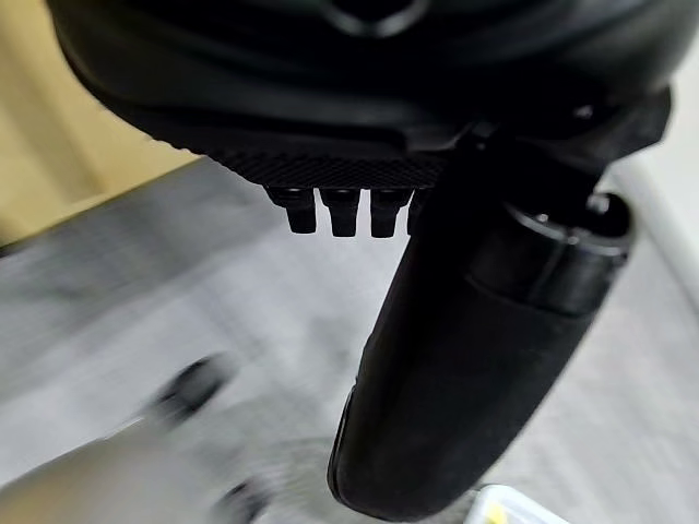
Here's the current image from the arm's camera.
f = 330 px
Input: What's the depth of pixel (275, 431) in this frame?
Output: 0.621 meters
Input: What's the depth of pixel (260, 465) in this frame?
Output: 0.600 meters
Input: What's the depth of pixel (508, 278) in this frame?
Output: 0.056 meters
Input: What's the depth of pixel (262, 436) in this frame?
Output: 0.610 meters
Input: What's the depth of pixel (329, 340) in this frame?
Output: 0.702 meters
